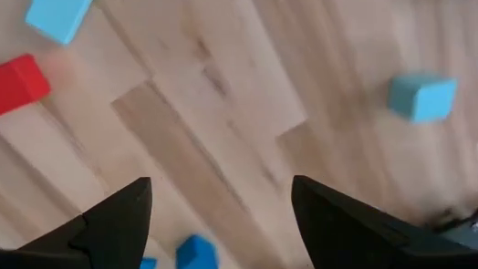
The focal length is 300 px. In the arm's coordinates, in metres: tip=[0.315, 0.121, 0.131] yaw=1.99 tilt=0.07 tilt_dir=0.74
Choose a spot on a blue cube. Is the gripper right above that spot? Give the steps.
Blue cube: at (421, 97)
Going straight down, the gripper lands at: (207, 88)
Offset right in the image ≈ 0.162 m
Offset up in the image ≈ -0.001 m
Image right, in the arm's axes = (cos(yaw), sin(yaw)) = (cos(1.99), sin(1.99)) = (-0.407, 0.913)
Image up, in the arm's axes = (-sin(yaw), cos(yaw)) = (-0.913, -0.407)
Move = offset right × image right + offset up × image up = 0.162 × (-0.407, 0.913) + (-0.001) × (-0.913, -0.407) = (-0.065, 0.148) m
New position = tip + move = (0.315, 0.121) + (-0.065, 0.148) = (0.250, 0.269) m
Distance to move = √((-0.065)² + 0.148²) = 0.162 m
Lined up (within 0.02 m)? 0.162 ≥ 0.02, so no
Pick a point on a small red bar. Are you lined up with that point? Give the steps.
Small red bar: at (10, 86)
Going straight down, the gripper lands at: (207, 88)
Offset right in the image ≈ -0.132 m
Offset up in the image ≈ 0.014 m
Image right, in the arm's axes = (cos(yaw), sin(yaw)) = (cos(1.99), sin(1.99)) = (-0.407, 0.913)
Image up, in the arm's axes = (-sin(yaw), cos(yaw)) = (-0.913, -0.407)
Move = offset right × image right + offset up × image up = -0.132 × (-0.407, 0.913) + 0.014 × (-0.913, -0.407) = (0.041, -0.126) m
New position = tip + move = (0.315, 0.121) + (0.041, -0.126) = (0.356, -0.005) m
Distance to move = √(0.041² + (-0.126)²) = 0.133 m
Lined up (within 0.02 m)? 0.133 ≥ 0.02, so no
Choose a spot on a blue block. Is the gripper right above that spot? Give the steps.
Blue block: at (196, 256)
Going straight down, the gripper lands at: (207, 88)
Offset right in the image ≈ -0.009 m
Offset up in the image ≈ -0.157 m
Image right, in the arm's axes = (cos(yaw), sin(yaw)) = (cos(1.99), sin(1.99)) = (-0.407, 0.913)
Image up, in the arm's axes = (-sin(yaw), cos(yaw)) = (-0.913, -0.407)
Move = offset right × image right + offset up × image up = -0.009 × (-0.407, 0.913) + (-0.157) × (-0.913, -0.407) = (0.147, 0.056) m
New position = tip + move = (0.315, 0.121) + (0.147, 0.056) = (0.462, 0.177) m
Distance to move = √(0.147² + 0.056²) = 0.157 m
Lined up (within 0.02 m)? 0.157 ≥ 0.02, so no
